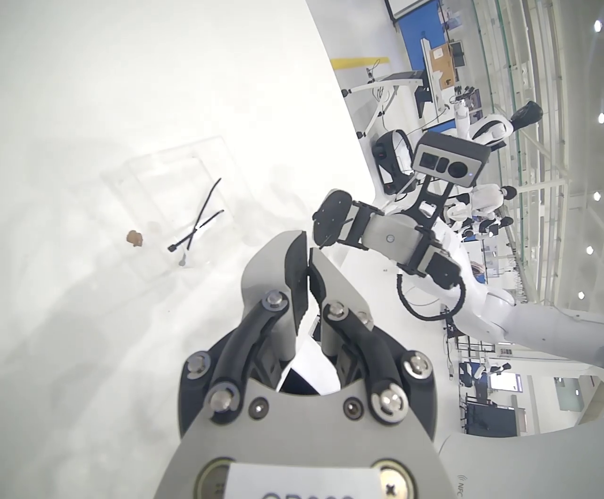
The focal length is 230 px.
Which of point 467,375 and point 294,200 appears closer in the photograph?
point 294,200

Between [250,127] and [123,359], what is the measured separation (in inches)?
11.49

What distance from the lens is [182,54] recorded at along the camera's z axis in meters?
0.231

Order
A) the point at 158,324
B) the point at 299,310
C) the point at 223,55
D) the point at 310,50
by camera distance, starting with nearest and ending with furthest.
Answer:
the point at 299,310 → the point at 158,324 → the point at 223,55 → the point at 310,50

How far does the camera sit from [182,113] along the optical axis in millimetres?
227

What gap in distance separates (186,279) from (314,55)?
52.5cm

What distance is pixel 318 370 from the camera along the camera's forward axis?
0.765 m

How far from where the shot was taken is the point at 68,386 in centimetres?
14.1

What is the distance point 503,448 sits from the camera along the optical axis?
0.989ft

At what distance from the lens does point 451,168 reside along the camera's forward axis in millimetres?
224

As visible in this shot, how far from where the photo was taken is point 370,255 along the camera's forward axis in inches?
90.69

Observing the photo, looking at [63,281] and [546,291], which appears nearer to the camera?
[63,281]

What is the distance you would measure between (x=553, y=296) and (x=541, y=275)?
0.520 metres

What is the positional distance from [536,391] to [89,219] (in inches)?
281.85

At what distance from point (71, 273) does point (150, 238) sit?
59 millimetres

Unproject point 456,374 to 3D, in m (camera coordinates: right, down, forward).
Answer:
(3.341, 2.831, 4.899)

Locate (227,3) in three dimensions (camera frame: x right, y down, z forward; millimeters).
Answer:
(-111, -339, 286)

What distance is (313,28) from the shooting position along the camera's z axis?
47.5 cm

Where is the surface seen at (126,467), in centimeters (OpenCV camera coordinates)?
(-14.1, 17.0, 15.8)

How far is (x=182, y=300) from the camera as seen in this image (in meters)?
0.210

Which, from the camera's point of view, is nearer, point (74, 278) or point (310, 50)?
point (74, 278)

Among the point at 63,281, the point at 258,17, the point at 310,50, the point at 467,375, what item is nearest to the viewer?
the point at 63,281

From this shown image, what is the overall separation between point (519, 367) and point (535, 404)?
2.540ft
